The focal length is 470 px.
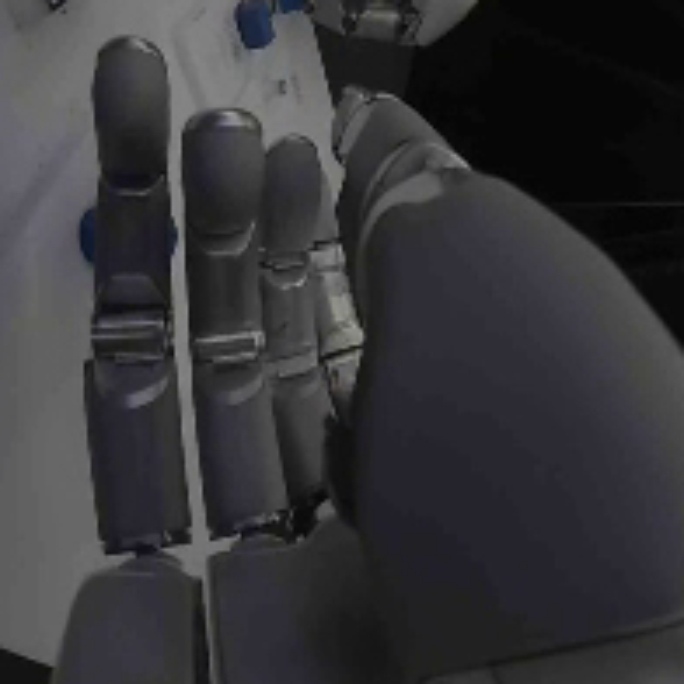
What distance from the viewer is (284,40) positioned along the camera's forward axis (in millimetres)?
316

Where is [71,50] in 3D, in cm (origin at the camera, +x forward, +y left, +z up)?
(15.8, 11.1, 8.4)

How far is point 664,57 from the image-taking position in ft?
2.276

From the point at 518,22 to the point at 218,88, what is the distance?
77.2 cm

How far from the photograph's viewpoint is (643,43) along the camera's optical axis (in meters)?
0.700

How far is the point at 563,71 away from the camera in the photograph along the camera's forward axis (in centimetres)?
77.4

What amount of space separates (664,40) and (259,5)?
858 mm

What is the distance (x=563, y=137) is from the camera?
81.5 centimetres

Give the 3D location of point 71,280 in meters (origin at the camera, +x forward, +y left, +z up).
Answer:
(0.163, 0.101, 0.014)

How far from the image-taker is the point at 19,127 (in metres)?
0.143

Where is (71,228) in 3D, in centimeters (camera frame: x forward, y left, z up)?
(16.1, 10.1, 2.9)

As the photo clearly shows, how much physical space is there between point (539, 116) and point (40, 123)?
2.905 feet

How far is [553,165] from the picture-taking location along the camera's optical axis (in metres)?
0.841

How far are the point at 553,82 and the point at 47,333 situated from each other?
2.979 ft

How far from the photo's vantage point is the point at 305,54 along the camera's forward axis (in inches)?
14.00

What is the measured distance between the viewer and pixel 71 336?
0.540ft
